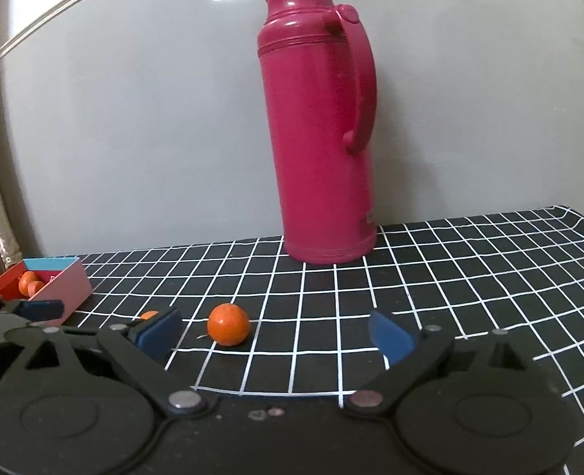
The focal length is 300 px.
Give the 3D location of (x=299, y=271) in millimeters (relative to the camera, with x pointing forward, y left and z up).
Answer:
(385, -10, -42)

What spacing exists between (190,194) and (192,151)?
0.075 metres

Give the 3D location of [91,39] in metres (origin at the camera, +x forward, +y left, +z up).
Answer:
(0.397, 0.372, 0.377)

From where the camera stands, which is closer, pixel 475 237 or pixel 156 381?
pixel 156 381

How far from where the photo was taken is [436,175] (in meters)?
0.459

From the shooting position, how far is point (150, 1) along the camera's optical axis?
1.222 feet

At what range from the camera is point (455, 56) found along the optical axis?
0.380 m

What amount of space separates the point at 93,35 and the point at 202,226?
441 mm

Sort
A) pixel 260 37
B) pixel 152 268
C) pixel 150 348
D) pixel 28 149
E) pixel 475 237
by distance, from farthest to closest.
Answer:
pixel 28 149 → pixel 152 268 → pixel 475 237 → pixel 260 37 → pixel 150 348

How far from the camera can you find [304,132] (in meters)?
0.337

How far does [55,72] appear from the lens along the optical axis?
1.377 feet

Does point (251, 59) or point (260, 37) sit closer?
point (260, 37)

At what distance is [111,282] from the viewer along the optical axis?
40.6 centimetres

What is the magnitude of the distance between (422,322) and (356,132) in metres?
0.205

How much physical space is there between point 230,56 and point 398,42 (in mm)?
262

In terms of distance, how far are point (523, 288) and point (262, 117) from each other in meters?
0.428

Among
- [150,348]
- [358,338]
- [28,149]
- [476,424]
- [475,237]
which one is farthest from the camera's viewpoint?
[28,149]

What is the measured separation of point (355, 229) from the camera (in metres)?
0.380

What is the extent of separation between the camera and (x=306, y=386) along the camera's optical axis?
0.219 meters

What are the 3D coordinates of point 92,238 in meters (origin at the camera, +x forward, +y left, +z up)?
(0.559, 0.424, -0.002)

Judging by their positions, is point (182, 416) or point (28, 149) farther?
point (28, 149)

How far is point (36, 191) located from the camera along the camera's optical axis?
52.9 cm

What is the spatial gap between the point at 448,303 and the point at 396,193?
240mm
